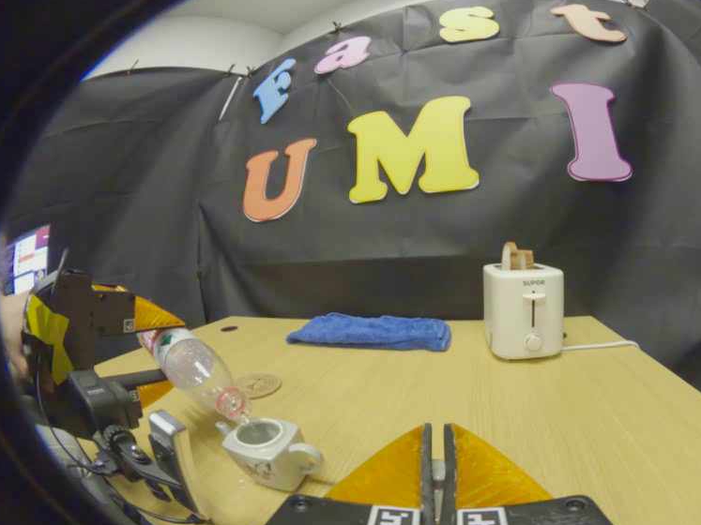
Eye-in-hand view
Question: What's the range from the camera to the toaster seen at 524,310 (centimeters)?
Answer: 39.7

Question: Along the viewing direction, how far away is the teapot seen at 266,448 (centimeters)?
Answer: 18.4

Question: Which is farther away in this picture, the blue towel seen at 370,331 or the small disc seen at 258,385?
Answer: blue towel

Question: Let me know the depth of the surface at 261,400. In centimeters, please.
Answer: 38.2

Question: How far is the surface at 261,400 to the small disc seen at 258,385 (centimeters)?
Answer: 4.9

